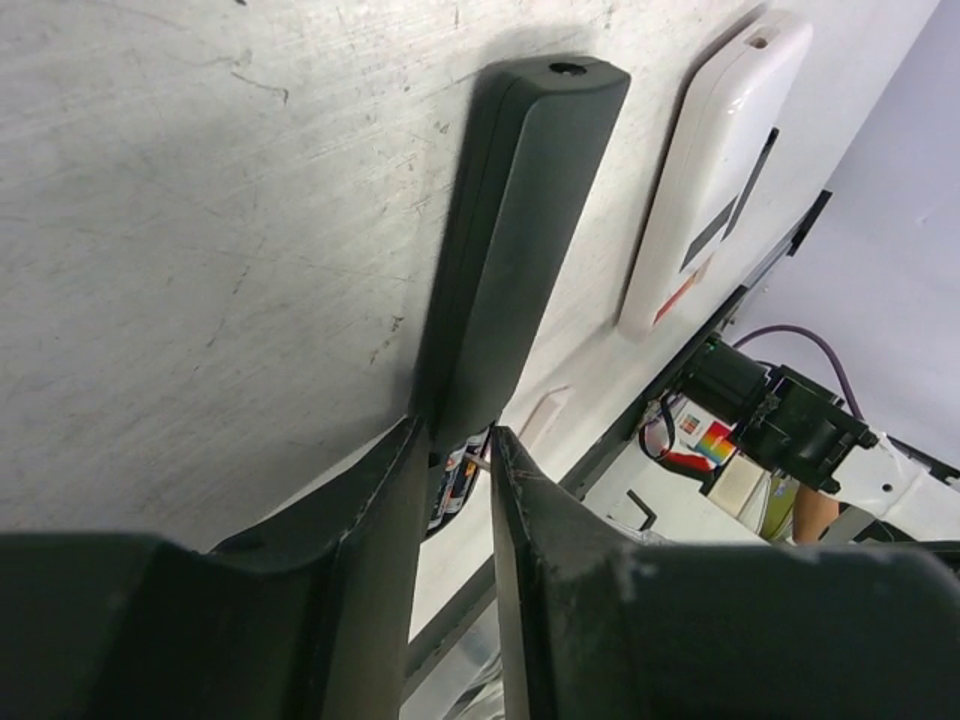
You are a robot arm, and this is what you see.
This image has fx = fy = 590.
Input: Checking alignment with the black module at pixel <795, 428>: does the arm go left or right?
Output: right
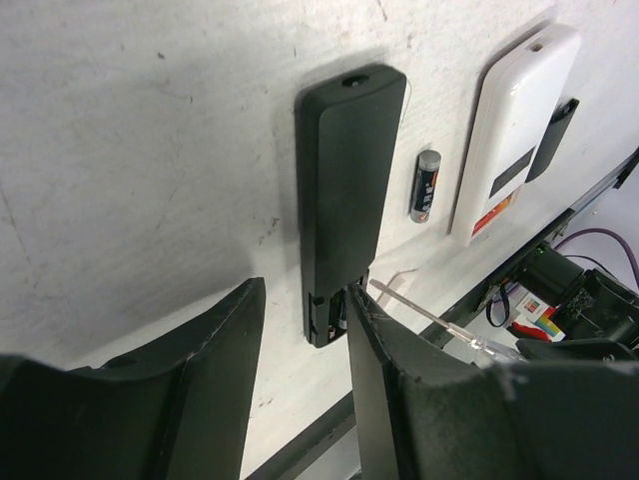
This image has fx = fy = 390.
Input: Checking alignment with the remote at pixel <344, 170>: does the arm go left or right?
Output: right
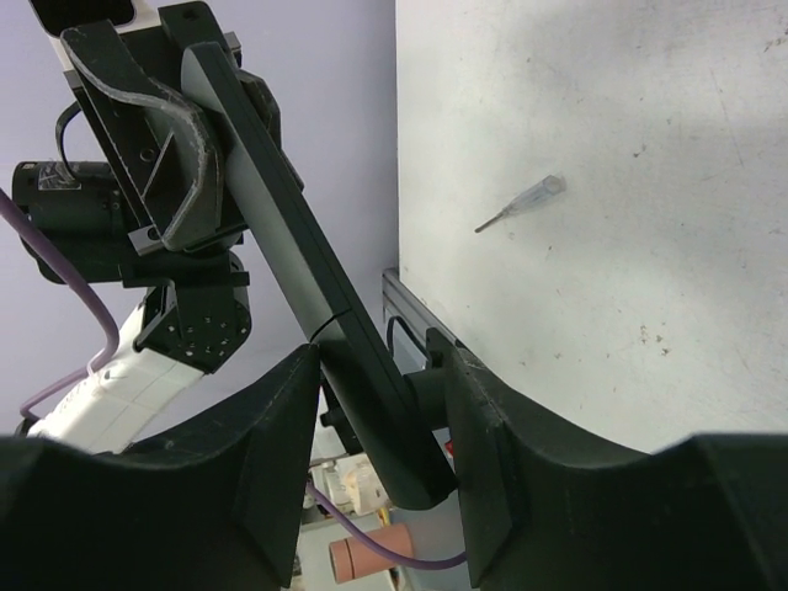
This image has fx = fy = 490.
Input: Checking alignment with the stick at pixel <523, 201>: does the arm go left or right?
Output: right
